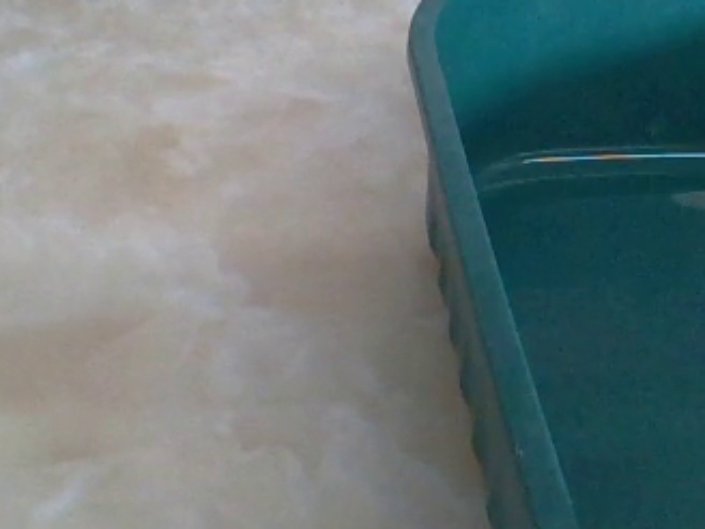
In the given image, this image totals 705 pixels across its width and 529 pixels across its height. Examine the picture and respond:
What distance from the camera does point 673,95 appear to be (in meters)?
0.249

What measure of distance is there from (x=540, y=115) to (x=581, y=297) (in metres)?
0.057

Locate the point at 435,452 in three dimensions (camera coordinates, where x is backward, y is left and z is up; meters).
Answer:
(-0.191, -0.019, -0.043)

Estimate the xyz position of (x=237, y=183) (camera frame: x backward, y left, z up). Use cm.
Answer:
(-25.4, 3.5, 2.4)

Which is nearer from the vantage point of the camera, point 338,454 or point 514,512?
point 514,512

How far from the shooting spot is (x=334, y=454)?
19.0cm

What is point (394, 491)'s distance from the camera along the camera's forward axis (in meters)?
0.184

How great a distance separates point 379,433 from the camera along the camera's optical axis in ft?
0.638

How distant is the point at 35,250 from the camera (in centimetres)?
23.0

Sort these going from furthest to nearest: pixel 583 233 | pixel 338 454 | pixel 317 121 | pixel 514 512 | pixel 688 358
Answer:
pixel 317 121 > pixel 583 233 > pixel 688 358 > pixel 338 454 > pixel 514 512

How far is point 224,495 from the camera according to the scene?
181 millimetres

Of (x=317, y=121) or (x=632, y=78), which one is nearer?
(x=632, y=78)

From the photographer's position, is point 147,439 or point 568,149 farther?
point 568,149

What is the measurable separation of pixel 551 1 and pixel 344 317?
0.321 ft

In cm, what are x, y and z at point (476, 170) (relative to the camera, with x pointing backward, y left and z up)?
(-24.5, -3.5, 2.7)

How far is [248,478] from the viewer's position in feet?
0.605

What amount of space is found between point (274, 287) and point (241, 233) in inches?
0.90

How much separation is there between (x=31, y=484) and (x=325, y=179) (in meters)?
0.123

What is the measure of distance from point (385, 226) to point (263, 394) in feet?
0.221

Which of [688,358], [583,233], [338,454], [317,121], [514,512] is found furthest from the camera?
[317,121]

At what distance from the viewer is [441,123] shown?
16.6 centimetres

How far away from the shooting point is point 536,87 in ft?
0.784

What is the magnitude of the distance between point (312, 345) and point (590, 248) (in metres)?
0.082
